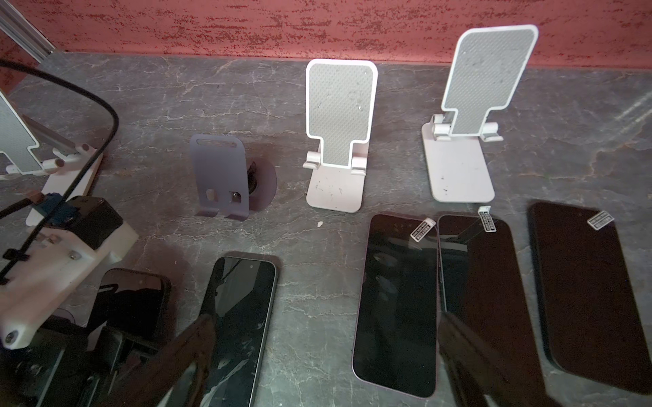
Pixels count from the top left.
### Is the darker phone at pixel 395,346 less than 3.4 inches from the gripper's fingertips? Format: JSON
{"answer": false}

